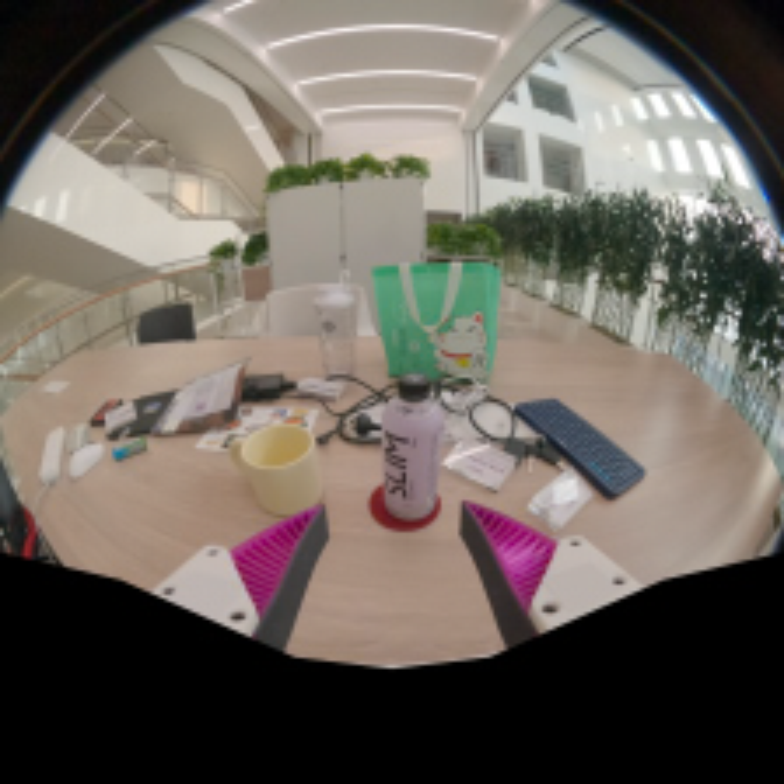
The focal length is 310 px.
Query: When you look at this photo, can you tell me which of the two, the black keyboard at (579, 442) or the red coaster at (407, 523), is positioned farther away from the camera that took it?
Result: The black keyboard.
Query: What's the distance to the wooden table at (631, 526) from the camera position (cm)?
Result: 28.2 cm.
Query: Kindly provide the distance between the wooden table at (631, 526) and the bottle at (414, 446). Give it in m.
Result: 0.329 m.
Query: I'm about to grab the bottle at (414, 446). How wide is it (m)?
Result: 0.054 m.
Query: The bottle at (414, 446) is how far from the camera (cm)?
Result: 29.9 cm.
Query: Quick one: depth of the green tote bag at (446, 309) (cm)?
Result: 59.7 cm.
